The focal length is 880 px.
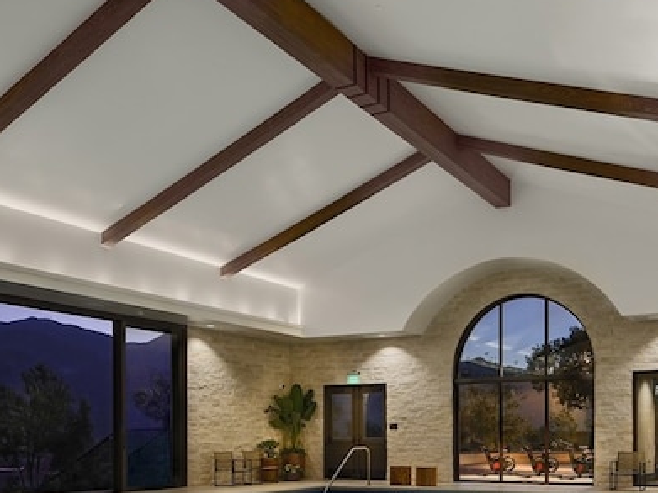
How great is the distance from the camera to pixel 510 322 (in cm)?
1531

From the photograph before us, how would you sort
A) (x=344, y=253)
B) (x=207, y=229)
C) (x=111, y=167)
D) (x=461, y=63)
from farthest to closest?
(x=344, y=253), (x=207, y=229), (x=111, y=167), (x=461, y=63)

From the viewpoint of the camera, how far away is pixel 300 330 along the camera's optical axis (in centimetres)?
1596

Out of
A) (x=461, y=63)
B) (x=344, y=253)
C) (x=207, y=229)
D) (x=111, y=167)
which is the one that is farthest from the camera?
(x=344, y=253)

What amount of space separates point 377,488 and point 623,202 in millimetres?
6059

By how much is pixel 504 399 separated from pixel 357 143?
20.4ft

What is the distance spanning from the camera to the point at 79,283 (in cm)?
1134

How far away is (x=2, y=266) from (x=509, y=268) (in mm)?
8357

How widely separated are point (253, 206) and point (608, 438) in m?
6.84

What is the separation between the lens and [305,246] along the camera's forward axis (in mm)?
14431

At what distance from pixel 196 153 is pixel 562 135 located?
422cm

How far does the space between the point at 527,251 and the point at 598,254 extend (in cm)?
112

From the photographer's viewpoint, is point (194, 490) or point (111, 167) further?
point (194, 490)

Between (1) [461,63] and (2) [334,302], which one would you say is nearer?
(1) [461,63]

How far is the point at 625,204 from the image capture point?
41.9 ft

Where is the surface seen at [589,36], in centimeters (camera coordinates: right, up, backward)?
(203, 163, -685)

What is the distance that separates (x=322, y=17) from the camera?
8.25 meters

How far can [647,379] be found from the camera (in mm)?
13951

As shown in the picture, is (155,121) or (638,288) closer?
(155,121)

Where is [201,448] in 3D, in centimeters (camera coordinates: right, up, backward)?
(-217, -344, -1499)

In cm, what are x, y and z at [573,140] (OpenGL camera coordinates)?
(279, 121, -1005)

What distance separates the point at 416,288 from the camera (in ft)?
48.6

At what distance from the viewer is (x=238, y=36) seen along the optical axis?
27.6 feet
